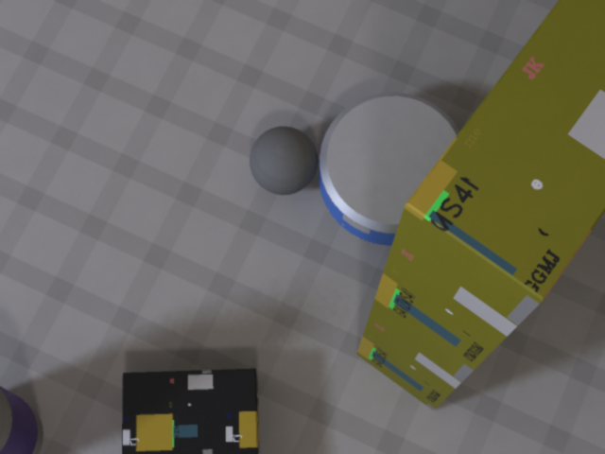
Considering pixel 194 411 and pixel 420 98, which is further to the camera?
pixel 420 98

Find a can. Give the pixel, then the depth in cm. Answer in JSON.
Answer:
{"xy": [380, 161], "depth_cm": 65.0}

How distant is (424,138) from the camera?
65.4 cm

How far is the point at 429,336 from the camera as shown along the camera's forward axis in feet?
1.65

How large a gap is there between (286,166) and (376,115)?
0.06 meters

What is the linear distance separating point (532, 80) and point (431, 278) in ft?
0.28

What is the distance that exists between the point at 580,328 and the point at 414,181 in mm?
129

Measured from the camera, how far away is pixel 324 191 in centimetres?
65.7

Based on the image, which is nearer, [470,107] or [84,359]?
[84,359]

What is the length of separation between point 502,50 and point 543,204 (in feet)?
1.16

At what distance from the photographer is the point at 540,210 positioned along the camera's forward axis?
37.2 cm

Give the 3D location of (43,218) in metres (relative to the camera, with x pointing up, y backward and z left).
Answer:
(0.005, -0.676, 0.153)

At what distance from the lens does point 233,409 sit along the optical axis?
0.62 meters

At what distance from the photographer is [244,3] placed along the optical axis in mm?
715

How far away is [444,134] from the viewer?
25.79 inches

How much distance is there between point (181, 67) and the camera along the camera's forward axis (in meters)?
0.70

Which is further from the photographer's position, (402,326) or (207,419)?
(207,419)

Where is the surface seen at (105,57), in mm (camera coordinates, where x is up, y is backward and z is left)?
(104, -704, 121)
